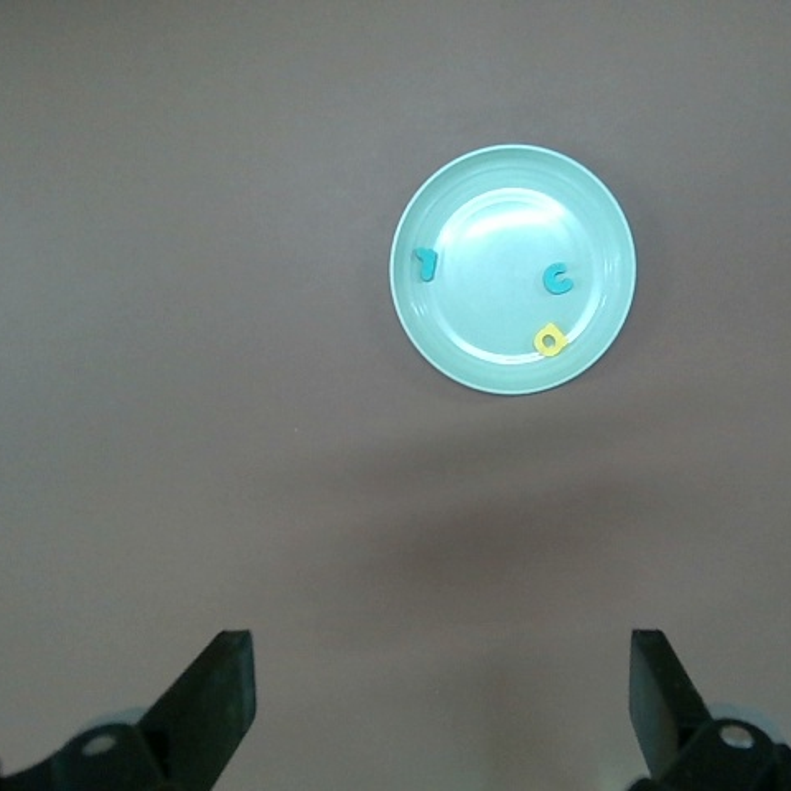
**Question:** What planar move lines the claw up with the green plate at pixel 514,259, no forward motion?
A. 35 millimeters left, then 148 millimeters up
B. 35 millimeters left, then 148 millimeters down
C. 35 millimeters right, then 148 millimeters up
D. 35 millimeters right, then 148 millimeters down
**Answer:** C

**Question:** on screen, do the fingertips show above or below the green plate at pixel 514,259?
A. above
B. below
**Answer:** B

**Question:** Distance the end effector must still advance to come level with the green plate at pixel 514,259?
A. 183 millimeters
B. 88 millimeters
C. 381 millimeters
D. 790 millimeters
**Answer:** C

